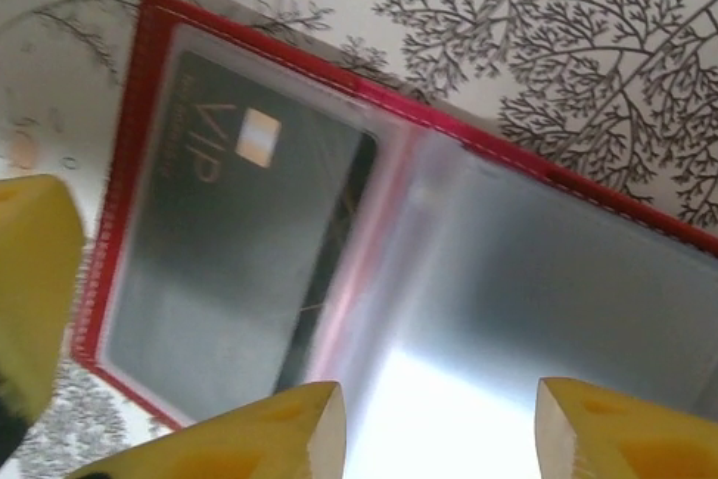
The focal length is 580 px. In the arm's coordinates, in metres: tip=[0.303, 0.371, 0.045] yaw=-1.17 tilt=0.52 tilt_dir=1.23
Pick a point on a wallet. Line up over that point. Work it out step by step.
Wallet: at (305, 224)
Spot straight below the gripper: (491, 346)
Gap right in the image ≈ -0.038 m
Gap up in the image ≈ 0.025 m
Image right, in the arm's axes = (cos(yaw), sin(yaw)) = (cos(-1.17), sin(-1.17)) = (0.390, -0.921)
Image up, in the arm's axes = (-sin(yaw), cos(yaw)) = (0.921, 0.390)
Move = gap right × image right + gap up × image up = -0.038 × (0.390, -0.921) + 0.025 × (0.921, 0.390) = (0.008, 0.045) m
Target = tip + move = (0.303, 0.371) + (0.008, 0.045) = (0.311, 0.416) m
Distance to move = √(0.008² + 0.045²) = 0.046 m
Lined up already (within 0.02 m)? 0.046 ≥ 0.02, so no
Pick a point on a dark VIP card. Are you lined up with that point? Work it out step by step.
Dark VIP card: at (249, 193)
Spot straight below the gripper: (491, 346)
Gap right in the image ≈ -0.052 m
Gap up in the image ≈ 0.032 m
Image right, in the arm's axes = (cos(yaw), sin(yaw)) = (cos(-1.17), sin(-1.17)) = (0.390, -0.921)
Image up, in the arm's axes = (-sin(yaw), cos(yaw)) = (0.921, 0.390)
Move = gap right × image right + gap up × image up = -0.052 × (0.390, -0.921) + 0.032 × (0.921, 0.390) = (0.009, 0.060) m
Target = tip + move = (0.303, 0.371) + (0.009, 0.060) = (0.312, 0.431) m
Distance to move = √(0.009² + 0.060²) = 0.061 m
Lined up (within 0.02 m)? 0.061 ≥ 0.02, so no
